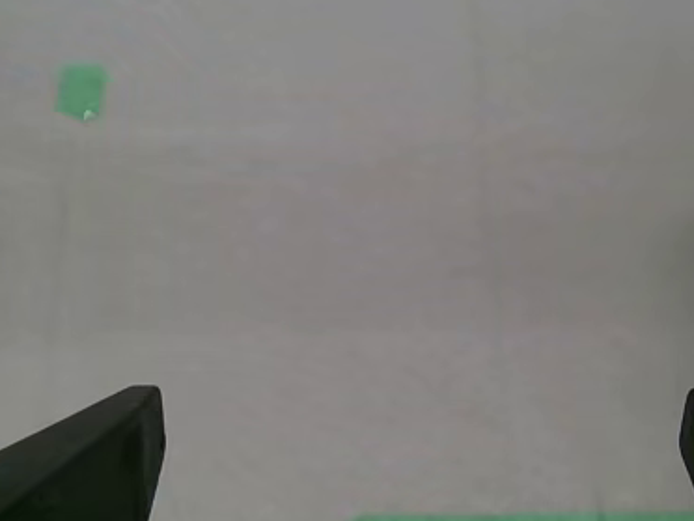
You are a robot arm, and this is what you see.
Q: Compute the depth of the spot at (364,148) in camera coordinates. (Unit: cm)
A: Somewhere near 31.7 centimetres.
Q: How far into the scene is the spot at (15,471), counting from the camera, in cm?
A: 7.5 centimetres.
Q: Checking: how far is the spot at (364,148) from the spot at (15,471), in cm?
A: My estimate is 25.6 centimetres.
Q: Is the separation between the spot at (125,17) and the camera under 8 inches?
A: no
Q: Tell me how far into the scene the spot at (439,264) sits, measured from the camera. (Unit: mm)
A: Depth: 300 millimetres.
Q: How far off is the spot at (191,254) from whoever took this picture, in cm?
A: Estimated at 29.4 centimetres.
